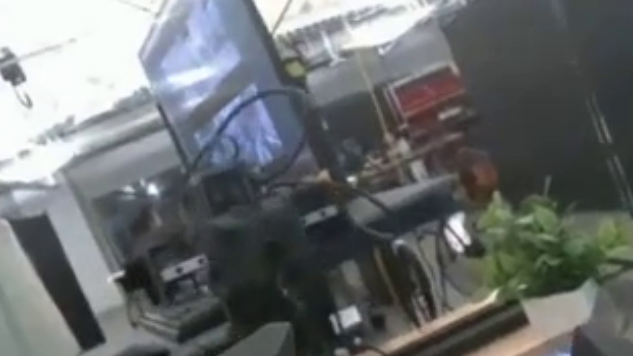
depth reading for point 377,102 = 445 centimetres.
range point 377,102 to point 233,45 = 329 centimetres.
camera-to-point 214,249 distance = 57 centimetres.
point 90,7 vs point 304,147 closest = Point 304,147.
point 9,291 camera distance = 432 centimetres.
point 233,45 camera range = 122 centimetres.
point 13,147 depth from viewpoint = 433 centimetres.
Distance (point 214,249, point 304,147) = 53 centimetres.
